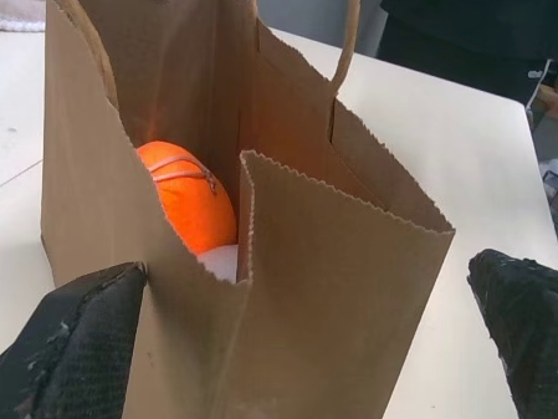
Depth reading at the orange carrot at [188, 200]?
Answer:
0.205 meters
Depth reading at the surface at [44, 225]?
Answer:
0.268 meters
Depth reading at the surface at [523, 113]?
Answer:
0.627 meters
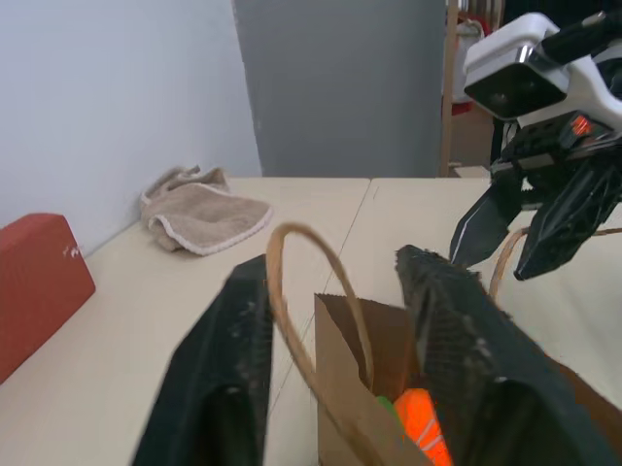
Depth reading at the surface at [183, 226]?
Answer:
0.563 meters
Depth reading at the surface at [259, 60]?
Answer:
0.920 meters
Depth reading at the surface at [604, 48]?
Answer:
0.173 meters
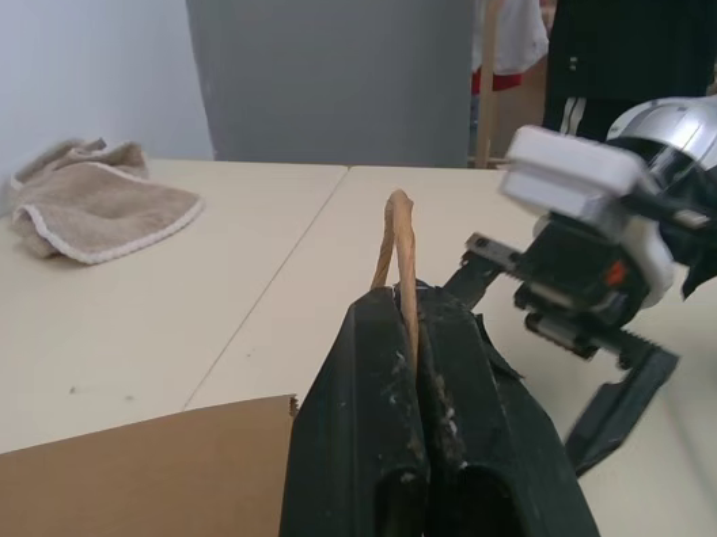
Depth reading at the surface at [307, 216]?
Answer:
0.584 meters
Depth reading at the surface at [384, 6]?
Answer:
0.884 meters
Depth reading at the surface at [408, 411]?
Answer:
0.061 meters
